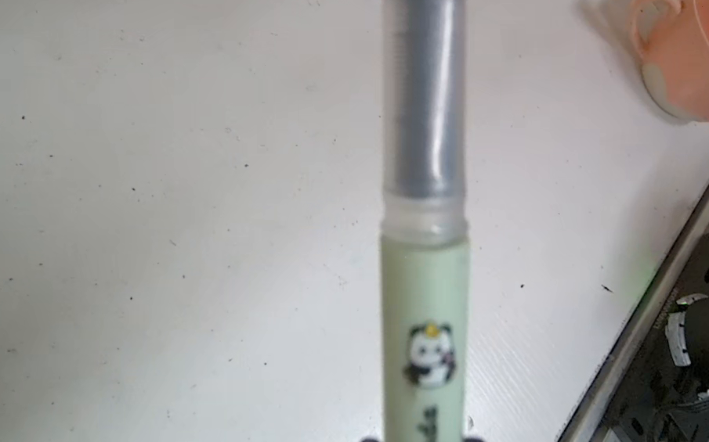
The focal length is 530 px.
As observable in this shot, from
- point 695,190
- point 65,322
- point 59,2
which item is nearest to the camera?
point 65,322

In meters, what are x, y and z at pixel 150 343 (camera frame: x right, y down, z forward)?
(-0.090, 0.051, 0.260)

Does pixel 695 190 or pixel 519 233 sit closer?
pixel 519 233

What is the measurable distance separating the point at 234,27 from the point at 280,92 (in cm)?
4.6

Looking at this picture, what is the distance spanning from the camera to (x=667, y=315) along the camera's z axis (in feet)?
1.189

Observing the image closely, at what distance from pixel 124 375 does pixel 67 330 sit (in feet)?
0.099

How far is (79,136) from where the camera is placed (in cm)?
27.3

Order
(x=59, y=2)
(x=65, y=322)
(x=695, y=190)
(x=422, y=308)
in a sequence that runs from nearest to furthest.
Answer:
(x=422, y=308) → (x=65, y=322) → (x=59, y=2) → (x=695, y=190)

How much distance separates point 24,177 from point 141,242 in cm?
5.6

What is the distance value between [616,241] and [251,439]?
0.283 metres

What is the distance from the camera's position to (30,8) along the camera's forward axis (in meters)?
0.281

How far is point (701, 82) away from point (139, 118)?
40.8 centimetres

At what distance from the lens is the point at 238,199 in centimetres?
29.1

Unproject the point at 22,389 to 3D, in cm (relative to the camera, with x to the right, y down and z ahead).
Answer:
(-13.2, 6.2, 24.1)

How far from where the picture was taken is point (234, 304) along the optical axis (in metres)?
0.276

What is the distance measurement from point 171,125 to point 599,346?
0.297 meters

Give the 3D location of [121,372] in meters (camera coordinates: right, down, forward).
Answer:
(-0.100, 0.061, 0.253)

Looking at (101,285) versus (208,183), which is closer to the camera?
(101,285)

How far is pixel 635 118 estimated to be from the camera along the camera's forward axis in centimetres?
42.5

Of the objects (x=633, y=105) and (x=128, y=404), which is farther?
(x=633, y=105)

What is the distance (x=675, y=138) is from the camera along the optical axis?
437mm

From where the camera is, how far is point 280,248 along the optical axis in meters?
0.291

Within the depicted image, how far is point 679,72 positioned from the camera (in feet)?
1.299
